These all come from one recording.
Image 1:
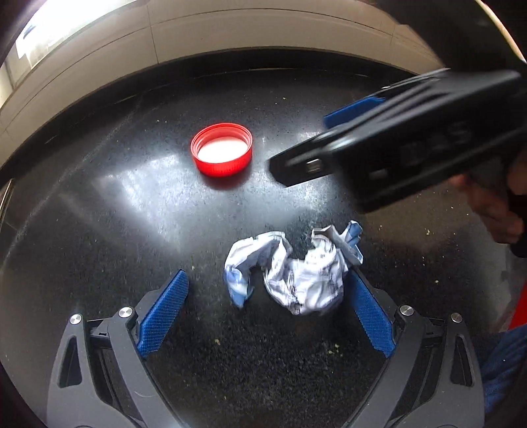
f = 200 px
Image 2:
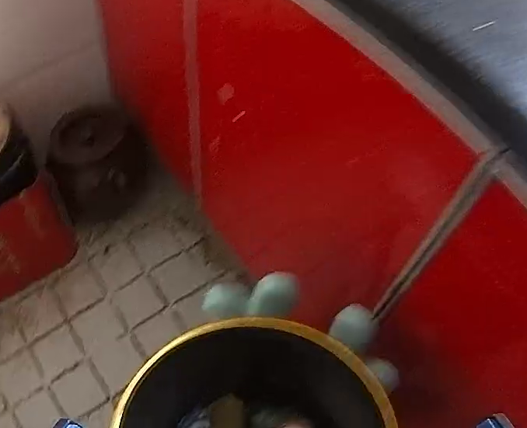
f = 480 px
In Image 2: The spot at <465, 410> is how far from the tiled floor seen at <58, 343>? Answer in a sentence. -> I'd say 75.7 cm.
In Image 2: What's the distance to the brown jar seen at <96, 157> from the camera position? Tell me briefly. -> 88.0 cm.
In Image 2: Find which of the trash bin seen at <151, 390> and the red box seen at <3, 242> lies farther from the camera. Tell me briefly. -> The red box.
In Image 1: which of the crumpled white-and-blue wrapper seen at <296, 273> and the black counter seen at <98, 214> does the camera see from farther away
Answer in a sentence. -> It's the black counter.
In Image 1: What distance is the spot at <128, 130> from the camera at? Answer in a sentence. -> That's 19.0 cm.
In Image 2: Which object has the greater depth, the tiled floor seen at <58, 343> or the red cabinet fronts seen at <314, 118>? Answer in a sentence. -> The farther one is the tiled floor.
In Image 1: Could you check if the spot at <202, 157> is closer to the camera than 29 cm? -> Yes
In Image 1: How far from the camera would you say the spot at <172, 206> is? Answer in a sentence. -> I'd estimate 13.8 cm.
